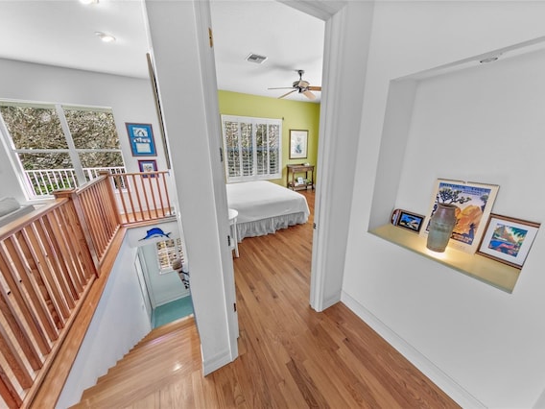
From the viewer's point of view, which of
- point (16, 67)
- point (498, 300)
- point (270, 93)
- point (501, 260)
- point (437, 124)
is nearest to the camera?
point (498, 300)

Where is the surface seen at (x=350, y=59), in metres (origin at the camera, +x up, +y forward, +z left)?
(0.91, 1.21, -0.50)

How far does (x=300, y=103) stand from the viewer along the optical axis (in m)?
5.61

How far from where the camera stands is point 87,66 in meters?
3.21

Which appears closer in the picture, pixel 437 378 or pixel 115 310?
pixel 437 378

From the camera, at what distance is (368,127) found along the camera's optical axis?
1.33 metres

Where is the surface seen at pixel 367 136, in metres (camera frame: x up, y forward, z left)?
(0.48, 1.35, -0.68)

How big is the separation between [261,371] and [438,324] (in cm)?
114

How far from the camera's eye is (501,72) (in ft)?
3.12

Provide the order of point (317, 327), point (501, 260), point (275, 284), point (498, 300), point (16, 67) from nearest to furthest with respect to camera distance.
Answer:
point (498, 300), point (501, 260), point (317, 327), point (275, 284), point (16, 67)

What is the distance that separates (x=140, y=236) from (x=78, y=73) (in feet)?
9.12

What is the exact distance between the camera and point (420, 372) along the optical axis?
1.23 m

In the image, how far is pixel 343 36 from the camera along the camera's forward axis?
114 centimetres

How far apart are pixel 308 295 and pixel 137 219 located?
2.98 m

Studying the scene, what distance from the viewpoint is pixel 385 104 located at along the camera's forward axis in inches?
47.7

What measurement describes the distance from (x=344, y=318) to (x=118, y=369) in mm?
1851

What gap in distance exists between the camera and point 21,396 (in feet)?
3.58

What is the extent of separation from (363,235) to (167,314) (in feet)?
14.6

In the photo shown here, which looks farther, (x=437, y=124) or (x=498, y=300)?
(x=437, y=124)

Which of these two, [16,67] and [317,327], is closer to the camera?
[317,327]

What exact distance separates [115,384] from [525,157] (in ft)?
8.99

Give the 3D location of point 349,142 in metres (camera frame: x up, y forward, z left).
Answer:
(0.44, 1.38, -0.56)

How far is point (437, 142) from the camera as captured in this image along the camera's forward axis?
1253mm
